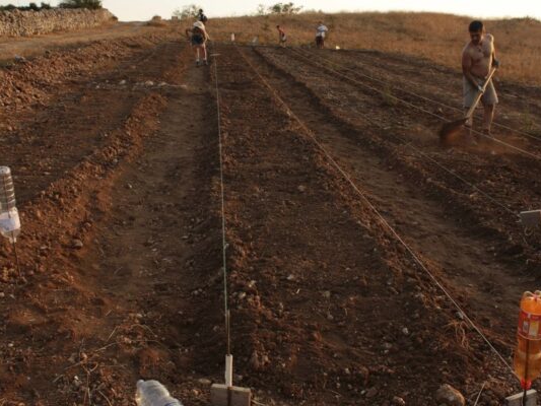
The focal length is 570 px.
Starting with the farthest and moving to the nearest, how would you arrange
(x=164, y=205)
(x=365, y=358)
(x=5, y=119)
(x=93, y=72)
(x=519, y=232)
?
(x=93, y=72)
(x=5, y=119)
(x=164, y=205)
(x=519, y=232)
(x=365, y=358)

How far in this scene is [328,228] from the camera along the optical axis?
5501 millimetres

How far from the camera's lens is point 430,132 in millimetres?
9511

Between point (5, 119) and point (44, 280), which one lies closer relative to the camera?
point (44, 280)

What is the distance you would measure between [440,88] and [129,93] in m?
7.89

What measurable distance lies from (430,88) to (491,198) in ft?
29.2

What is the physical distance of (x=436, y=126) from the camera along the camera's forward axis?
997cm

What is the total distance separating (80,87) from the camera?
13.2 meters

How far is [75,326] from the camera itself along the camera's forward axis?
3.85 metres

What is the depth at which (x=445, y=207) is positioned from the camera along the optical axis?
6.34m

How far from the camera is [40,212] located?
5.55 metres

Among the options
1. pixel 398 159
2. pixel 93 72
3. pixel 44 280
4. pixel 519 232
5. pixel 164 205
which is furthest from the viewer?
pixel 93 72

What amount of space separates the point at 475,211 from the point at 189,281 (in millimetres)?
3199

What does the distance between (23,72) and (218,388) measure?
38.0 feet

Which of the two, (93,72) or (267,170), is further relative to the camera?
(93,72)

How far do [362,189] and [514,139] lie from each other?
366 cm

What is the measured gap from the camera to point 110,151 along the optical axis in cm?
798

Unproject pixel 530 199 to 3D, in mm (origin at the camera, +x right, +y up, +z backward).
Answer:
(2948, 40, -6428)

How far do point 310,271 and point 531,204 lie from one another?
3026 mm

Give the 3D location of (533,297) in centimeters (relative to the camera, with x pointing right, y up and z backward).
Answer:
(129, -46, -277)

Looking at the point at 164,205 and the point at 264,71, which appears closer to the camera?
the point at 164,205

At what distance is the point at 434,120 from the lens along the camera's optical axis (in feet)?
34.4

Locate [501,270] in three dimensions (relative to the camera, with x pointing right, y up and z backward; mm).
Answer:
(2024, -590, -4956)
